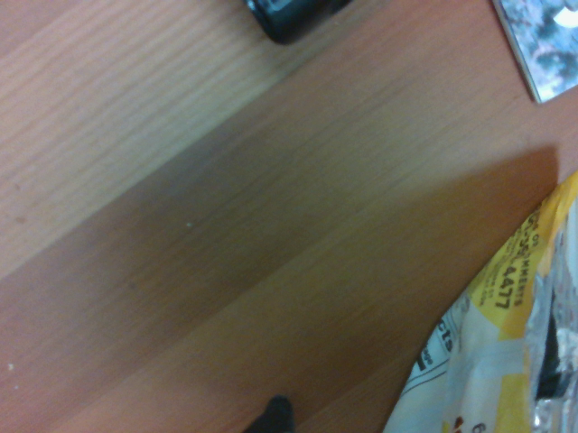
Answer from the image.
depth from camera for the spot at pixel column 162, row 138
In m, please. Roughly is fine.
0.15
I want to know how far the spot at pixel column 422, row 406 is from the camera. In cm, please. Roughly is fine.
15
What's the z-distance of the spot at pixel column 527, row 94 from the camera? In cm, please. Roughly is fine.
16
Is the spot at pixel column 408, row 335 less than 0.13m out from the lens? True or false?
false
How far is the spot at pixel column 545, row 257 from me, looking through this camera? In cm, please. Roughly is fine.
13
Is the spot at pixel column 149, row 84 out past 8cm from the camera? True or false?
true
